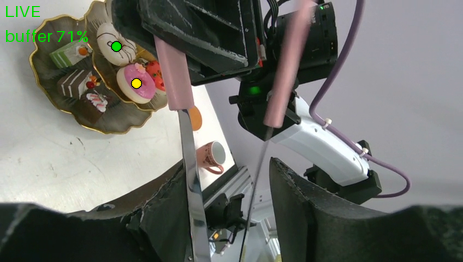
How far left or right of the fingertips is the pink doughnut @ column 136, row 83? left by 159 millimetres
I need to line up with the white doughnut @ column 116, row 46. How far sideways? left by 184 millimetres
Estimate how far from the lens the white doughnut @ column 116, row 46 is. 363 millimetres
